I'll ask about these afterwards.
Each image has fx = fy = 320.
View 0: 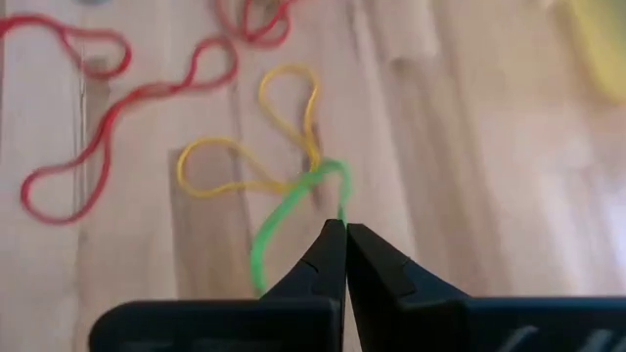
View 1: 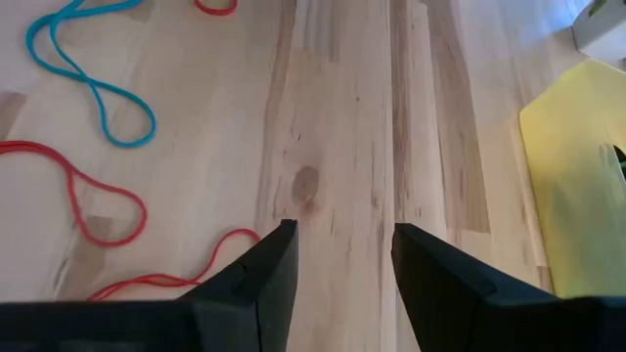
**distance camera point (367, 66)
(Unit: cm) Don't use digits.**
twenty-six centimetres

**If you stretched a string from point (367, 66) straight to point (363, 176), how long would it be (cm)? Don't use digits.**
ten centimetres

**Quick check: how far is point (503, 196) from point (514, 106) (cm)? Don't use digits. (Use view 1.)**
eleven centimetres

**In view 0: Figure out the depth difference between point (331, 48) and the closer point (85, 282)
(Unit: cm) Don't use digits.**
four centimetres

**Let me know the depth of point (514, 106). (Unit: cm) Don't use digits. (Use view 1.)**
thirty-one centimetres

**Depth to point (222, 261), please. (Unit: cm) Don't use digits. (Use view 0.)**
seventeen centimetres

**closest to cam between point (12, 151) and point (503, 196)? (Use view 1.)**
point (12, 151)

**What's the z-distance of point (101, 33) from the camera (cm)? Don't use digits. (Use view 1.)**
nineteen centimetres

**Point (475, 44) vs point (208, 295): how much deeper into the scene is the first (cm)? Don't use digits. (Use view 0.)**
five centimetres

